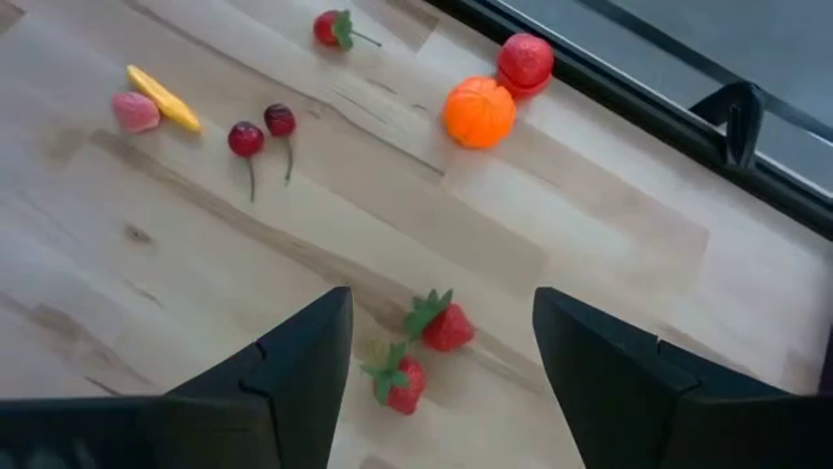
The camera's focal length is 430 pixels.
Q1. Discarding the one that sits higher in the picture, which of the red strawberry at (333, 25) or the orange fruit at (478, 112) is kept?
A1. the orange fruit

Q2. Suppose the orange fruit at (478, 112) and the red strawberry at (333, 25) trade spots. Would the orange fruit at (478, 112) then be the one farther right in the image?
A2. no

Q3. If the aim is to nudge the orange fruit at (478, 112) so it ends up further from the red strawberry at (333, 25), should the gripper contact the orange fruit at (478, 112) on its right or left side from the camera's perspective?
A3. left

